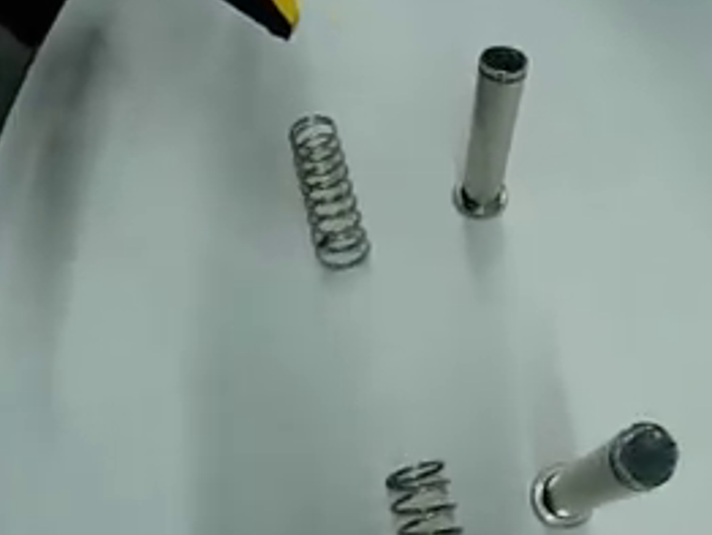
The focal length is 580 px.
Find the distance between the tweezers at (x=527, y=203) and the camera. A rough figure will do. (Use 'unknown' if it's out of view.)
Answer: unknown
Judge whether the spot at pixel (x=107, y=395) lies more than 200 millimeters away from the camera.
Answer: Nope
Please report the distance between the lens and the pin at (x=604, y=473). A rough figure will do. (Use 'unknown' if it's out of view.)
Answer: 85 millimeters
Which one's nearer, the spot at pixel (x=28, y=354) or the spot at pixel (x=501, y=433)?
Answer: The spot at pixel (x=501, y=433)
